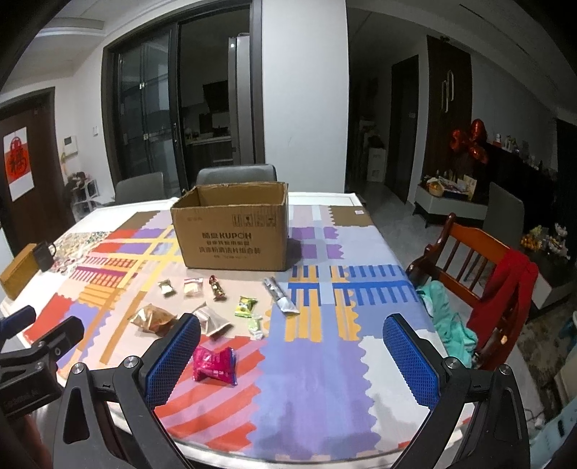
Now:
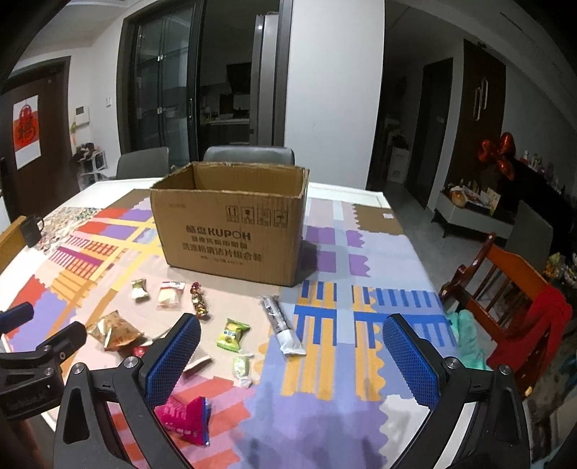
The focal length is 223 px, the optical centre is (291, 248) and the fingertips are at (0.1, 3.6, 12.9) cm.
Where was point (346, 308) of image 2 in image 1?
[326, 281]
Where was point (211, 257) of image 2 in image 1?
[222, 255]
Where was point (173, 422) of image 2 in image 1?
[210, 365]
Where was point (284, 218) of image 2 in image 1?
[273, 219]
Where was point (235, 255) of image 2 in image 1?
[241, 251]
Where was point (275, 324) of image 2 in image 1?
[275, 295]
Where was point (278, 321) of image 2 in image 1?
[277, 292]
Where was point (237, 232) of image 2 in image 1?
[241, 234]
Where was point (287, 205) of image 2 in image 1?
[274, 210]
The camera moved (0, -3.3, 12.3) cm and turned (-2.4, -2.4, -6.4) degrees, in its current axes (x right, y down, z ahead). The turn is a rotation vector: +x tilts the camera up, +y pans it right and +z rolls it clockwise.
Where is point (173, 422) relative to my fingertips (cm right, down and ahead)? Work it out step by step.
Same point in image 1: (210, 365)
Lens distortion: too large to triangulate
Estimated depth ≈ 14.5 cm
Right of the camera ≈ -11.7 cm
Down from the camera ≈ 17.1 cm
Offset = (right, down, depth) - fingertips = (-11.7, 17.1, 14.5) - (0.1, 3.6, 12.9) = (-11.8, 13.5, 1.6) cm
Is that point where the fingertips would close? no
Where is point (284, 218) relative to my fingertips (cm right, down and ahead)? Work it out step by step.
Same point in image 1: (273, 219)
Lens distortion: too large to triangulate
Estimated depth ≈ 27.2 cm
Right of the camera = (x - centre x) * depth / focal length = (284 - 291) * 27.2 / 223 = -0.9 cm
Down from the camera = (y - centre y) * depth / focal length = (218 - 248) * 27.2 / 223 = -3.7 cm
Offset = (right, down, depth) - fingertips = (-0.9, -3.7, 27.2) - (0.1, 3.6, 12.9) = (-1.0, -7.3, 14.3) cm
Is that point where the fingertips would close? no
